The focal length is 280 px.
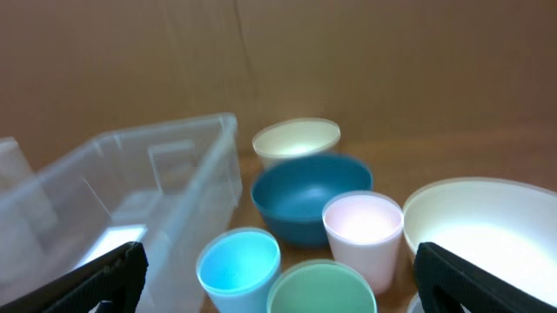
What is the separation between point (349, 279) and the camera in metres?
0.225

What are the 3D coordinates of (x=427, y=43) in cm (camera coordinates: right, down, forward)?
(28.2, -20.8, 52.1)

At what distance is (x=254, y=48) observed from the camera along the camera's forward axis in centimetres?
55.3

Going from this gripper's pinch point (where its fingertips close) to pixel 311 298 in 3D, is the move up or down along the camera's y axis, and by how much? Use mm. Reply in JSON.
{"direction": "down", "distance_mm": 88}

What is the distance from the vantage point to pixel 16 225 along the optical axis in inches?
13.87

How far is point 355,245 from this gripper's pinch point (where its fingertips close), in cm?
17.9

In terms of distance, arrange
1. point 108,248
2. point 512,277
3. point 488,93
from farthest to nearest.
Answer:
point 488,93
point 108,248
point 512,277

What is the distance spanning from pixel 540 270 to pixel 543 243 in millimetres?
30

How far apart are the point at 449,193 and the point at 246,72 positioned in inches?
16.50

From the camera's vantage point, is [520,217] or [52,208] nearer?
[520,217]

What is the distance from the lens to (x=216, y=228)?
38.2cm

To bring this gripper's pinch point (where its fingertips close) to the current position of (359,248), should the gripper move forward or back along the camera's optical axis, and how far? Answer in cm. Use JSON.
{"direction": "forward", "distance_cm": 15.8}

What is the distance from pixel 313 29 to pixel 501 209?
411 mm

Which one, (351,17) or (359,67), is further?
(359,67)

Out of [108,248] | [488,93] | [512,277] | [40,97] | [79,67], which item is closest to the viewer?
[512,277]

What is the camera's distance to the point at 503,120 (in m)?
0.568

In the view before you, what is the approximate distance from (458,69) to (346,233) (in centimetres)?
43.0

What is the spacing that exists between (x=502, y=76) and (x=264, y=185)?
50.1 cm

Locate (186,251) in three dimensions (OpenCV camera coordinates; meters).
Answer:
(-0.092, 0.099, 0.290)

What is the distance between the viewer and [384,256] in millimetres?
259

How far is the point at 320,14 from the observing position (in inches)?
20.31

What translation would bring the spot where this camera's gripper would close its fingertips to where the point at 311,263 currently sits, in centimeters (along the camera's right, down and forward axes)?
(4.3, 9.8, 25.2)

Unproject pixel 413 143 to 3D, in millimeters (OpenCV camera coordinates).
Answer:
(282, -25, 575)

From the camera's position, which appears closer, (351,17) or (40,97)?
(351,17)

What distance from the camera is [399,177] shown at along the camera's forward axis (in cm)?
47.3

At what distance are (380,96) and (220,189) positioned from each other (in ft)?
1.246

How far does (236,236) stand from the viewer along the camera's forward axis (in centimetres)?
28.8
